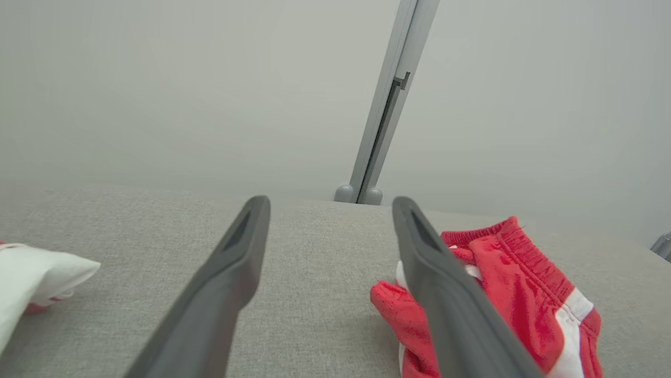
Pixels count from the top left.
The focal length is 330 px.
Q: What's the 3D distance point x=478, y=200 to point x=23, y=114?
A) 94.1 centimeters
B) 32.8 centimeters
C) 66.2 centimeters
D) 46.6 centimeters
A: A
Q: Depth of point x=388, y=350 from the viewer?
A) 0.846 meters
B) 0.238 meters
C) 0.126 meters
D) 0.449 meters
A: B
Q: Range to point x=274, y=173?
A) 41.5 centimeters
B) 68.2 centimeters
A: B
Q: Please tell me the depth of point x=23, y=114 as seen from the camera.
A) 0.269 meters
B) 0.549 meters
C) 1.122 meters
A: B
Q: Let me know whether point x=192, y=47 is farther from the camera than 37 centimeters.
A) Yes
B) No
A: A
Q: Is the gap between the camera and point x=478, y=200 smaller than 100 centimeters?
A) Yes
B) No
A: A
